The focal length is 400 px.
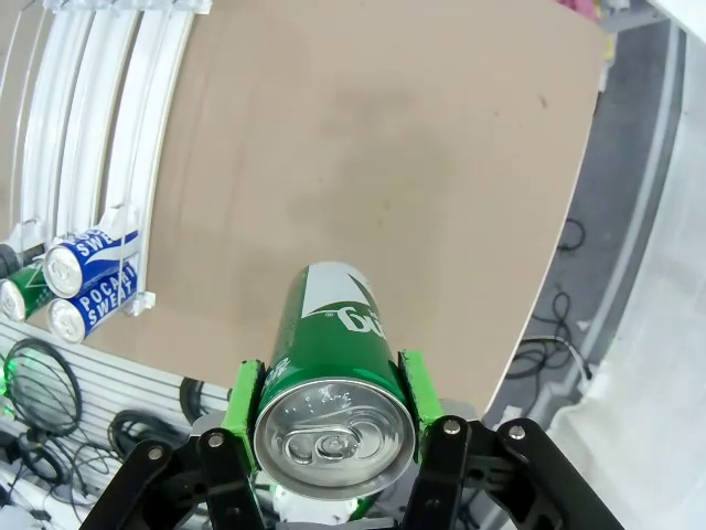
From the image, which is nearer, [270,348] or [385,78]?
[385,78]

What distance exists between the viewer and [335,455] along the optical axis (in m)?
0.122

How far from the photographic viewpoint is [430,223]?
45.1cm

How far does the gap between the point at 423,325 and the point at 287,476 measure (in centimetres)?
38.2

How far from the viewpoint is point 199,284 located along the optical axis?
0.463m

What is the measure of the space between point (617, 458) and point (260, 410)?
1.589 meters

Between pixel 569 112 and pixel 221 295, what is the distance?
482 mm

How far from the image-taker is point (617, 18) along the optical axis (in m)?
0.617

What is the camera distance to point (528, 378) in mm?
1550

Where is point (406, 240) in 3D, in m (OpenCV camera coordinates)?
(0.060, -0.039, 0.455)

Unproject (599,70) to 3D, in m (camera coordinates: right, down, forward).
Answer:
(0.312, -0.258, 0.395)

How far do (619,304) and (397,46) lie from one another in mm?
1561

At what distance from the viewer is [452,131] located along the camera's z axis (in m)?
0.419

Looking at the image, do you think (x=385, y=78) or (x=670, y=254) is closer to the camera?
(x=385, y=78)

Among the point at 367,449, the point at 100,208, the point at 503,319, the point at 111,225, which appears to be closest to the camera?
the point at 367,449

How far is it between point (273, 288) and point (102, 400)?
53.2 centimetres

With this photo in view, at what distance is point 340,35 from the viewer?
0.382 meters

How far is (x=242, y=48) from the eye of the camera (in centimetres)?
38.1

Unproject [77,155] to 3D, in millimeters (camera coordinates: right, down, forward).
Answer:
(-341, -147, 398)

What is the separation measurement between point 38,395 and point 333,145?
0.841 meters

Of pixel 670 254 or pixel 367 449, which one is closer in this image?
pixel 367 449

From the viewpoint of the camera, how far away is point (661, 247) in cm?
128.0

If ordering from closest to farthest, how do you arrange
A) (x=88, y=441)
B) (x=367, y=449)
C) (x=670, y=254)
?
(x=367, y=449), (x=88, y=441), (x=670, y=254)
